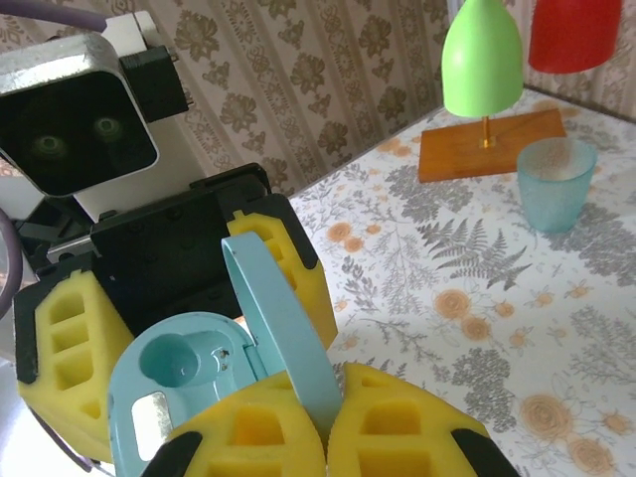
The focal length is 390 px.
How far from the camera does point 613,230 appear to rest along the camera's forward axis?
45.5 centimetres

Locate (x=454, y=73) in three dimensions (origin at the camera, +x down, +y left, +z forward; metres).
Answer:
(-0.173, -0.140, 0.403)

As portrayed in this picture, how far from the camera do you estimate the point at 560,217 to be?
448 mm

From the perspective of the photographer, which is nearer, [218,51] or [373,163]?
[218,51]

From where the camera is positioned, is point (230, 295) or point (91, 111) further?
point (230, 295)

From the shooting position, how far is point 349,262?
56.5 centimetres

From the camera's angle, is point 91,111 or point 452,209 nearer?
point 91,111

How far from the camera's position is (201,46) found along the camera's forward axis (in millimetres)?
599

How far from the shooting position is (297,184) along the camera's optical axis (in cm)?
80.7

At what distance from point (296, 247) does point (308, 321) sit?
6.5 centimetres

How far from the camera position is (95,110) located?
112 millimetres

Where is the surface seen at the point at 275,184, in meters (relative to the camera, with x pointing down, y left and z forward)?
(-0.109, 0.091, 0.786)

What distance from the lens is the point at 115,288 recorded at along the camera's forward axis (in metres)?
0.158

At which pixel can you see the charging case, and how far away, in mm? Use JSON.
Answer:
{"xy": [189, 350], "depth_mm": 112}

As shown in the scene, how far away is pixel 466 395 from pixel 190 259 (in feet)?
1.109

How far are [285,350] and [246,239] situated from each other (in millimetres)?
31

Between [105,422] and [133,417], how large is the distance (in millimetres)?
18

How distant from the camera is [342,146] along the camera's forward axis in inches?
31.61
